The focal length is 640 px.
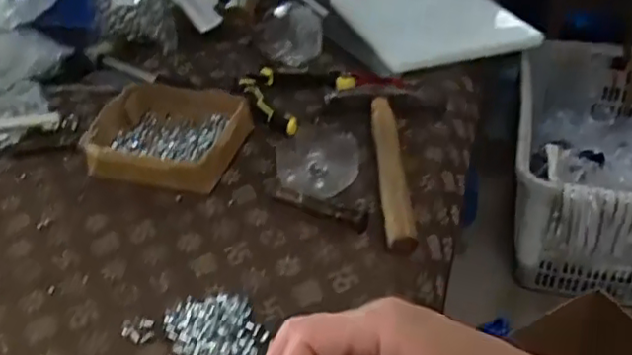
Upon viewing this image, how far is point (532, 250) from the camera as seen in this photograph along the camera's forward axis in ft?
4.527

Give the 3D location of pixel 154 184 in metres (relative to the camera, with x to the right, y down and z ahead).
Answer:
(-0.152, 0.007, 0.598)

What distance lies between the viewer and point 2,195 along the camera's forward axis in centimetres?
58.8

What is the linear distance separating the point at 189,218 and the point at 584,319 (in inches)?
26.04

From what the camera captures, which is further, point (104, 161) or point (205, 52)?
point (205, 52)

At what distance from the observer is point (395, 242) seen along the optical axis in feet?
1.694

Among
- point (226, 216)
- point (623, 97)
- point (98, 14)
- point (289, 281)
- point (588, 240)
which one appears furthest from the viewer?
point (623, 97)

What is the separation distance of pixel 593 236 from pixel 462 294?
30.5 cm

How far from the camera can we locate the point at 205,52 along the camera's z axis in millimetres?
825

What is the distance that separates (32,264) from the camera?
0.529 m

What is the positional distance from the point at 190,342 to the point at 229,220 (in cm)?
13.3

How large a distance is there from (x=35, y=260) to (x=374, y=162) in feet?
1.013

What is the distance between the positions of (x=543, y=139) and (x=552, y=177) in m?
0.311

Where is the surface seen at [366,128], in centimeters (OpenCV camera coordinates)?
(5.1, -4.9, 64.2)

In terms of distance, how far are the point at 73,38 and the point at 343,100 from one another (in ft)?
1.215

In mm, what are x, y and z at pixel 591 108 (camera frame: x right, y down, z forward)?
(726, -181, 1680)

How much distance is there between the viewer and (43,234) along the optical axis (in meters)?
0.555

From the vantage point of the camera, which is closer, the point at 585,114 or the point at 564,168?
the point at 564,168

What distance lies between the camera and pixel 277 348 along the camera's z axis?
1.073 ft

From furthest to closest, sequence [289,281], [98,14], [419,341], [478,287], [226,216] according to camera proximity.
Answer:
[478,287] > [98,14] > [226,216] > [289,281] > [419,341]

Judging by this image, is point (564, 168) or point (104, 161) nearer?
point (104, 161)

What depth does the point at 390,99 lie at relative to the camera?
676mm

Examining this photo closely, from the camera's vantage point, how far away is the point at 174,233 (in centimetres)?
55.5
